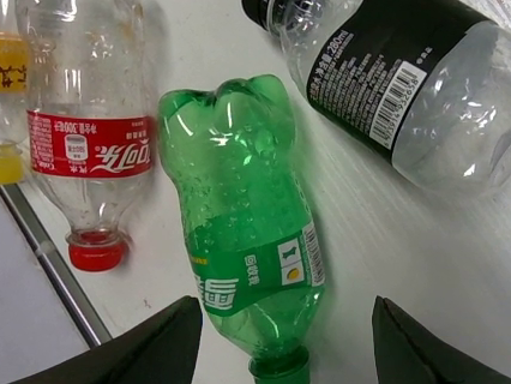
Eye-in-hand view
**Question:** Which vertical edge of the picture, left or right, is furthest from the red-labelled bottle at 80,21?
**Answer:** right

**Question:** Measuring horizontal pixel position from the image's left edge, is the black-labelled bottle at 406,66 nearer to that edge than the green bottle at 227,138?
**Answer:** no

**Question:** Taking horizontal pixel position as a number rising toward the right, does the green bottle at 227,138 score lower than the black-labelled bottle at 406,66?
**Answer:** yes

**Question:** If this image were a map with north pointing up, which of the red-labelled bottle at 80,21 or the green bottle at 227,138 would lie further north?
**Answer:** the red-labelled bottle

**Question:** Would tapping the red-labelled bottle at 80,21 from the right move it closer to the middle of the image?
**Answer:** no

